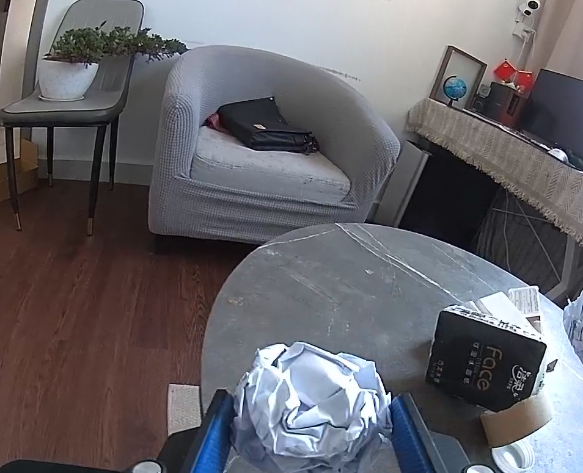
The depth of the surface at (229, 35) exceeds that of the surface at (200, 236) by 0.3 m.
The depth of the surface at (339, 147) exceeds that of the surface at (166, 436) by 0.6 m.
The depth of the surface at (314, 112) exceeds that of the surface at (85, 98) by 0.2 m.
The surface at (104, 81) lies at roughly 1.2 m from the camera.
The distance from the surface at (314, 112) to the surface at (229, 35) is 0.5 m.
